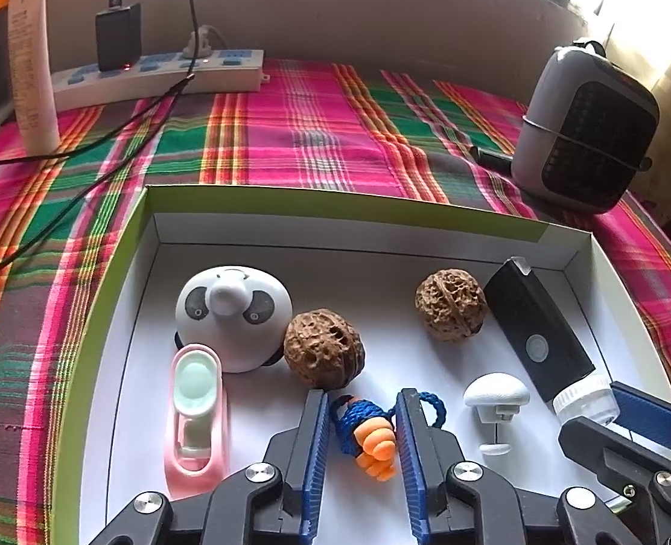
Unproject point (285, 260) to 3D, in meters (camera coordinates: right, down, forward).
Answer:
(-0.023, -0.006, 0.174)

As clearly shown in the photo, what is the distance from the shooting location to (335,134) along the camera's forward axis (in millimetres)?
272

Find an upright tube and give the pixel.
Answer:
(32, 65)

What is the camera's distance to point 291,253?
0.583 ft

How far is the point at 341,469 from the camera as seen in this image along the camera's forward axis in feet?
0.376

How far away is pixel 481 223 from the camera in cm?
17.6

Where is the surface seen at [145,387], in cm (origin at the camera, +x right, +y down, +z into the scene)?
(-7.2, 4.1, 12.2)

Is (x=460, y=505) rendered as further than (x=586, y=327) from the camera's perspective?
No

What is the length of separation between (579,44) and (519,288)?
0.246 m

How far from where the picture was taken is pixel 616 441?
0.302ft

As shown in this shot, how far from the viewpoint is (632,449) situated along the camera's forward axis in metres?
0.086

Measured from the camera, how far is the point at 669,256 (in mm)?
281

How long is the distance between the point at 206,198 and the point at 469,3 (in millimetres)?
515

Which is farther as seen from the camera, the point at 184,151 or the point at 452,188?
the point at 452,188

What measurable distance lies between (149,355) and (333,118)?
24.4 cm

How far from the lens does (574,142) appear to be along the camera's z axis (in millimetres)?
221

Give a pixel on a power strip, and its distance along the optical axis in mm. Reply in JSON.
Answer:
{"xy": [162, 70], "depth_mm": 287}

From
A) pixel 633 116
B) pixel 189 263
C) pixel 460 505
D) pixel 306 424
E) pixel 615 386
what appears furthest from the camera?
pixel 633 116

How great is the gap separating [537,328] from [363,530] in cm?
11.0

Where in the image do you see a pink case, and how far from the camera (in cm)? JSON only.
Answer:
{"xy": [196, 426], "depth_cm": 9.8}

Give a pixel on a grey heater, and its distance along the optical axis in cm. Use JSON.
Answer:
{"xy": [585, 136], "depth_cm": 21.7}
